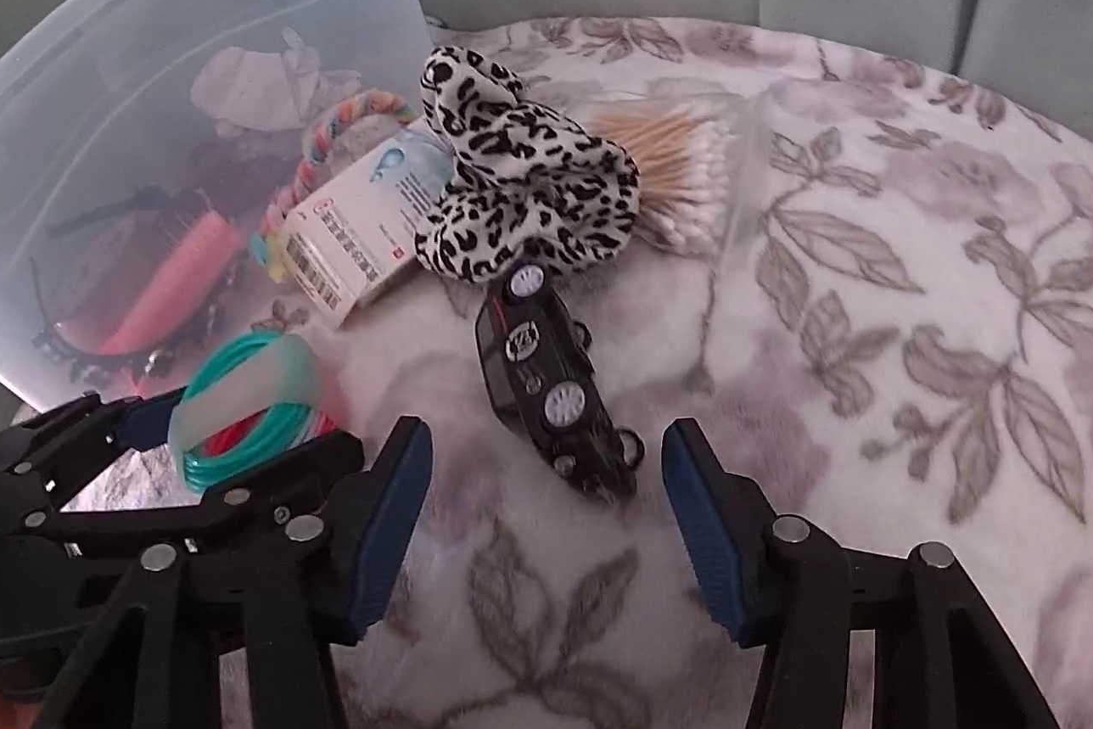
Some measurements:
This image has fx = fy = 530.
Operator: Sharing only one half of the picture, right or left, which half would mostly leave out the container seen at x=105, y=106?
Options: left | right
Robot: right
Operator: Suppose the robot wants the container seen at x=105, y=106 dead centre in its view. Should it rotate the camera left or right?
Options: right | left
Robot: left
